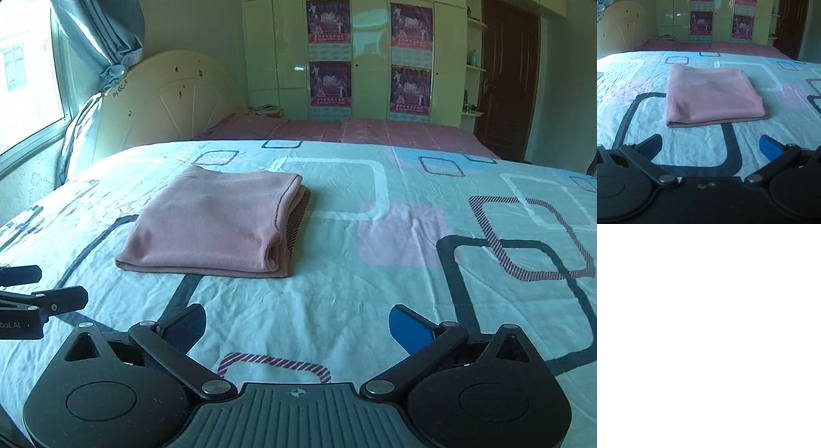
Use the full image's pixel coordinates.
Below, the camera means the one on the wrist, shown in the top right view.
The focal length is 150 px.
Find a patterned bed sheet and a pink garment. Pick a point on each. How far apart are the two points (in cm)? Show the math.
Patterned bed sheet: at (615, 104), depth ≈ 34.3 cm
Pink garment: at (713, 94), depth ≈ 36.9 cm
Gap in the image plane ≈ 26.6 cm
Depth gap = 36.9 - 34.3 = 2.6 cm
Distance = sqrt(gap in the image plane^2 + depth gap^2) = sqrt(26.6^2 + 2.6^2) = 26.7 cm
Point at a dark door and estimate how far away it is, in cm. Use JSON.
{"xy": [791, 16], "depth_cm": 270.8}
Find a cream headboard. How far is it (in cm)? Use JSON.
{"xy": [621, 28], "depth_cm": 109.8}
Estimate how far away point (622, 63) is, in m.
0.577
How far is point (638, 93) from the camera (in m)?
0.403
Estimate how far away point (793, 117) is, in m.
0.364
